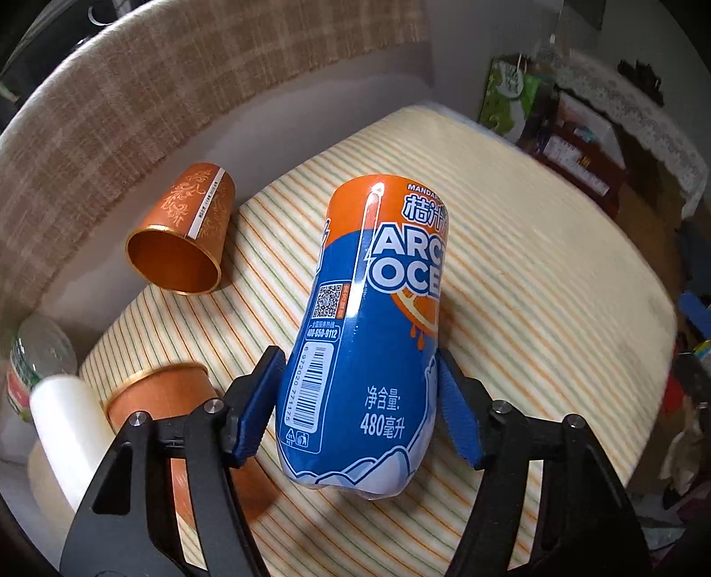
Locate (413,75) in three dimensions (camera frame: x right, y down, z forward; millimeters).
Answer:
(83, -301, 299)

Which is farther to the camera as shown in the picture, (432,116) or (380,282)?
(432,116)

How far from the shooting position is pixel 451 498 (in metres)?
0.116

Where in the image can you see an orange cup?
(183,240)

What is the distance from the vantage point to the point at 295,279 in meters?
0.182

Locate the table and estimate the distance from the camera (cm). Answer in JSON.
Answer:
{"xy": [556, 312], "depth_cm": 15.8}

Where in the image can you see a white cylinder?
(67, 428)

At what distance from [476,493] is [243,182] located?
1.039 ft

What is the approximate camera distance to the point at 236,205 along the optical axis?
25.3 cm

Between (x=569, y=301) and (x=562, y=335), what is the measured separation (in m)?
0.029

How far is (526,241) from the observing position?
183 millimetres

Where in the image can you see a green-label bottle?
(32, 361)

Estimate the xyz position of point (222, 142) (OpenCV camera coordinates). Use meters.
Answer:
(-0.117, -0.128, 0.198)

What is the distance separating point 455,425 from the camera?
0.081 meters

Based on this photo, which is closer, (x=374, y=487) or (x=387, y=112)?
(x=374, y=487)

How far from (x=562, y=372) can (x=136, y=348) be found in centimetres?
31.2

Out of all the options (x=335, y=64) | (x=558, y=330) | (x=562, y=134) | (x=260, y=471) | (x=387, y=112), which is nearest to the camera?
(x=260, y=471)

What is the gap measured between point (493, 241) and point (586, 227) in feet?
0.377

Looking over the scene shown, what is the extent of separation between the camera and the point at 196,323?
172 millimetres

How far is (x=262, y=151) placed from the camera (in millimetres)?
235

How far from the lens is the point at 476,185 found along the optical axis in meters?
0.209
